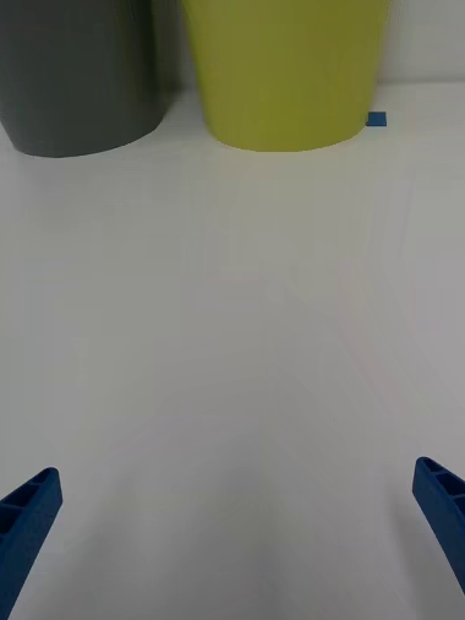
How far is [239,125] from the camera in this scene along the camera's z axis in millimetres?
426

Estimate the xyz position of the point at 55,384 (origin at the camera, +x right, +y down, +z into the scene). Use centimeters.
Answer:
(-8.8, 3.7, 23.8)

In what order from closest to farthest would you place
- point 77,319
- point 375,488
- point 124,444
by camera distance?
point 375,488 → point 124,444 → point 77,319

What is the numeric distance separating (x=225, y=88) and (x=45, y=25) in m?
0.146

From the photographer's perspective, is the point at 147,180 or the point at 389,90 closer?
the point at 147,180

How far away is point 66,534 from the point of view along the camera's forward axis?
7.02 inches

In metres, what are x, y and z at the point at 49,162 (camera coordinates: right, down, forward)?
(-0.169, -0.136, 0.453)

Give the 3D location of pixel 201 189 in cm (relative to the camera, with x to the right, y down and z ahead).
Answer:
(-2.5, -9.5, 38.6)

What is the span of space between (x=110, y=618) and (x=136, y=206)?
28.6 centimetres

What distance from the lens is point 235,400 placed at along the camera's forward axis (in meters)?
0.222

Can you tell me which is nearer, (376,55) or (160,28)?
(376,55)

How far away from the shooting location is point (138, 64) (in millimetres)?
447

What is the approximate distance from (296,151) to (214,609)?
0.367 meters

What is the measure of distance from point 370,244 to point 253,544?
0.206m

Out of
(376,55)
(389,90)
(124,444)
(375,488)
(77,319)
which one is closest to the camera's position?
(375,488)

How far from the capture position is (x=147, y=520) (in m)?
0.181

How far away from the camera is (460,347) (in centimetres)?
23.7

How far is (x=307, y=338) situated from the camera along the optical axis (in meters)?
0.250

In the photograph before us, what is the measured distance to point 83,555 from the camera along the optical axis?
17.1cm

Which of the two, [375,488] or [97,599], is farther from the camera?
[375,488]

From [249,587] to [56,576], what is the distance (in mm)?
69

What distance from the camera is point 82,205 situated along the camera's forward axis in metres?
0.382

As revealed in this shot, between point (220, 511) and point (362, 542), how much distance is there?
0.176 feet
